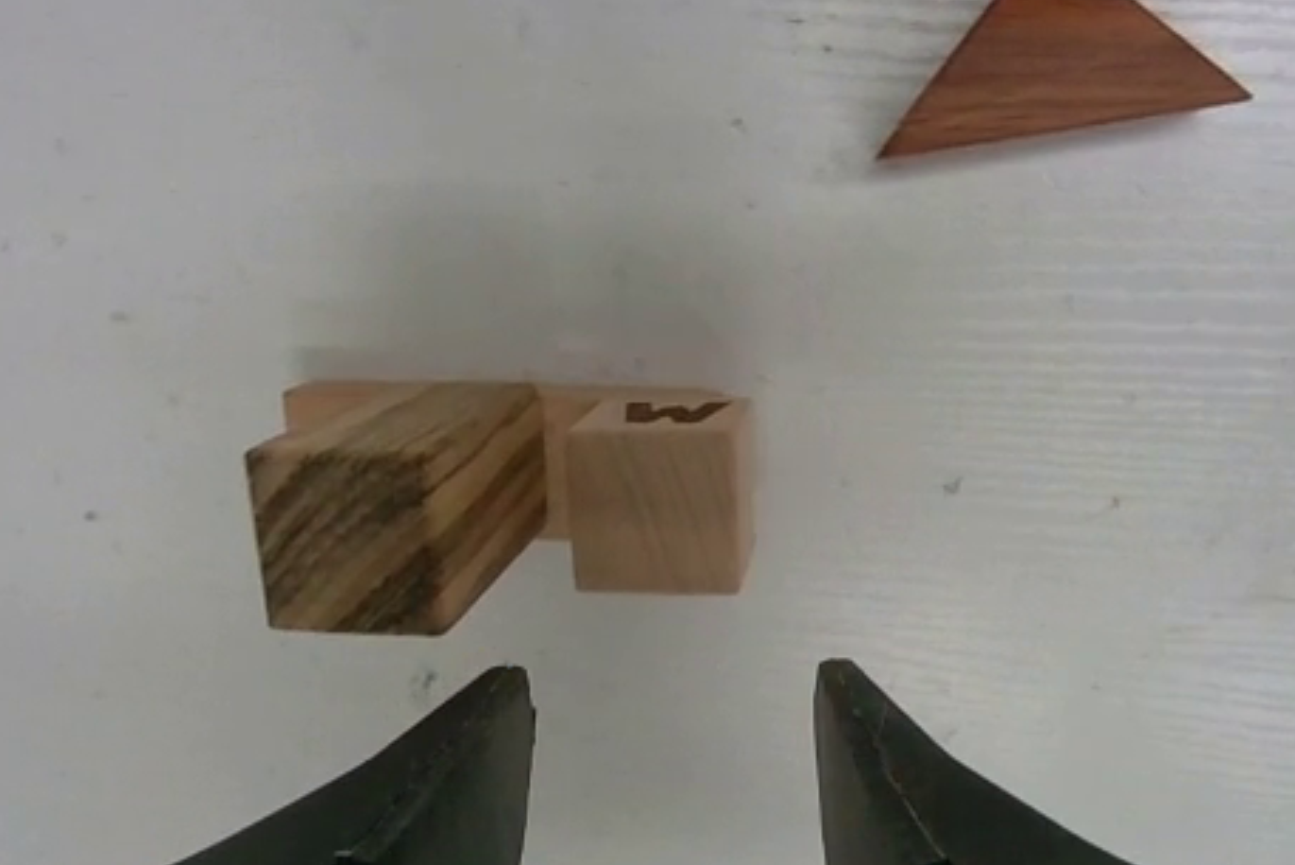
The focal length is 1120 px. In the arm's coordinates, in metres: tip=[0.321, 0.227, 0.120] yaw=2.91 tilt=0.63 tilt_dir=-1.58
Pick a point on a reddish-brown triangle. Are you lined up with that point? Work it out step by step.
Reddish-brown triangle: pixel (1061, 58)
Going straight down, the gripper lands at: (723, 583)
Error right in the picture ≈ 0.052 m
Error up in the picture ≈ 0.084 m
Picture right, in the arm's axes = (cos(yaw), sin(yaw)) = (cos(2.91), sin(2.91)) = (-0.973, 0.230)
Picture up, in the arm's axes = (-sin(yaw), cos(yaw)) = (-0.230, -0.973)
Move = error right * picture right + error up * picture up = 0.052 * (-0.973, 0.230) + 0.084 * (-0.230, -0.973) = (-0.070, -0.070) m
New position = tip + move = (0.321, 0.227) + (-0.070, -0.070) = (0.251, 0.157) m
Length of the move = sqrt((-0.070)^2 + (-0.070)^2) = 0.099 m
Lined up (within 0.02 m)? 0.099 >= 0.02, so no
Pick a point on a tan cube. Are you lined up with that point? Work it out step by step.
Tan cube: pixel (658, 469)
Going straight down, the gripper lands at: (723, 583)
Error right in the picture ≈ -0.011 m
Error up in the picture ≈ 0.020 m
Picture right, in the arm's axes = (cos(yaw), sin(yaw)) = (cos(2.91), sin(2.91)) = (-0.973, 0.230)
Picture up, in the arm's axes = (-sin(yaw), cos(yaw)) = (-0.230, -0.973)
Move = error right * picture right + error up * picture up = -0.011 * (-0.973, 0.230) + 0.020 * (-0.230, -0.973) = (0.006, -0.022) m
New position = tip + move = (0.321, 0.227) + (0.006, -0.022) = (0.327, 0.205) m
Length of the move = sqrt(0.006^2 + (-0.022)^2) = 0.023 m
Lined up (within 0.02 m)? 0.023 >= 0.02, so no
